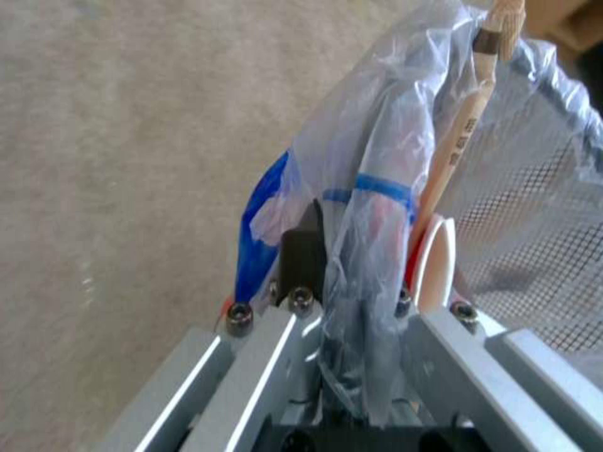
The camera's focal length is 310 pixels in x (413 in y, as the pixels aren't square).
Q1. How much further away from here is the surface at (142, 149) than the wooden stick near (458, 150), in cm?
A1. around 31 centimeters

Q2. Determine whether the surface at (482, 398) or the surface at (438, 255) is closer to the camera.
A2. the surface at (482, 398)

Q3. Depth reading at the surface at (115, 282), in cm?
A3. around 39 centimeters

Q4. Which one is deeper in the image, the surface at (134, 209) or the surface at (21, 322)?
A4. the surface at (134, 209)

